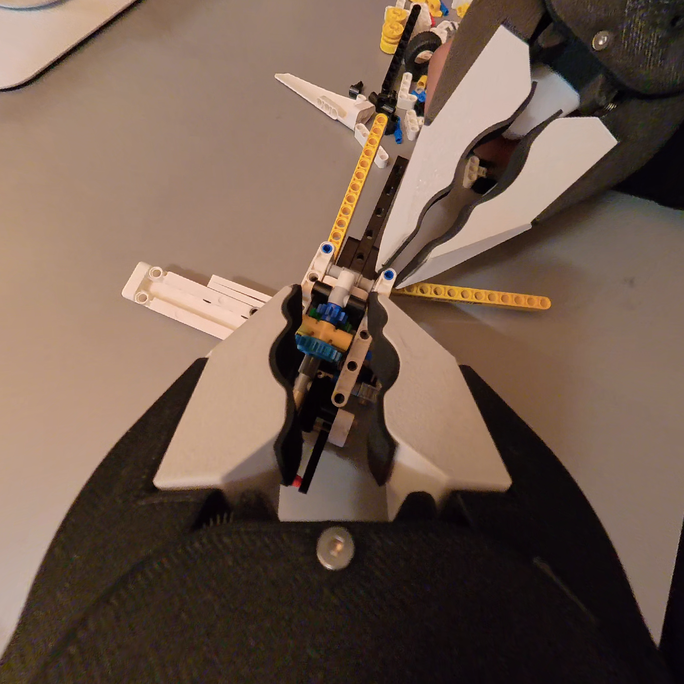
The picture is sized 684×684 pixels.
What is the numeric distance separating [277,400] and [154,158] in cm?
23.6

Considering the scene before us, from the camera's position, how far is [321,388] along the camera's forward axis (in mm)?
150

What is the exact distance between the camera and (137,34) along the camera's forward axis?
259 mm

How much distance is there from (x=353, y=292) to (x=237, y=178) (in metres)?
0.14

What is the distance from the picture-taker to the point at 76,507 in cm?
6.2

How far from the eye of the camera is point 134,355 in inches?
7.29

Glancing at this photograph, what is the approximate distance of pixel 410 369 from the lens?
92 millimetres

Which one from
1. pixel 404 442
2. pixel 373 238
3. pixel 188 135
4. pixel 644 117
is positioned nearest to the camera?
pixel 404 442

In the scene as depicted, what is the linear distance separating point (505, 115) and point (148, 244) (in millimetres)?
209

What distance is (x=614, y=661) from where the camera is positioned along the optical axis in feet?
0.14

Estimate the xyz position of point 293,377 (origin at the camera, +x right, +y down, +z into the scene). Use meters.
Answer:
(-0.021, 0.015, 0.142)

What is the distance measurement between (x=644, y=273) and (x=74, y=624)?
31.4cm

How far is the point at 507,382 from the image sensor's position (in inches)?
7.60

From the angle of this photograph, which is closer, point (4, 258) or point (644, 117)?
point (644, 117)

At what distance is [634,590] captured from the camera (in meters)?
0.17

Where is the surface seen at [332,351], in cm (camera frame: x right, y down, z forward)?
(-0.4, 0.4, 13.4)

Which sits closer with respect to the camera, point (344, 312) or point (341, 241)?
point (344, 312)

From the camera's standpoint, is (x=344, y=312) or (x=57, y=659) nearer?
(x=57, y=659)

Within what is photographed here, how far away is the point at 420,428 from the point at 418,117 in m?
0.26

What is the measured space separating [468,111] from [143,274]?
7.47 inches

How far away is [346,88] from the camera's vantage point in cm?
25.5

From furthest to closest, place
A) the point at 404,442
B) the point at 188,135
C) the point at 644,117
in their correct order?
the point at 188,135 → the point at 644,117 → the point at 404,442

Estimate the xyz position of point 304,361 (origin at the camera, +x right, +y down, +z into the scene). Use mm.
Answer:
(-16, 8, 141)
